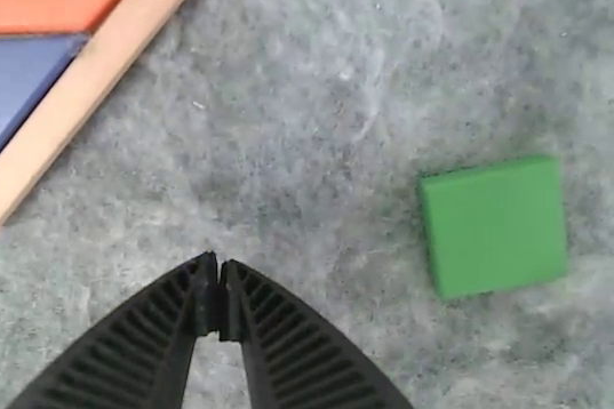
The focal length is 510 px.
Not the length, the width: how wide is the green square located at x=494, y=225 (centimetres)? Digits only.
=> 3.7
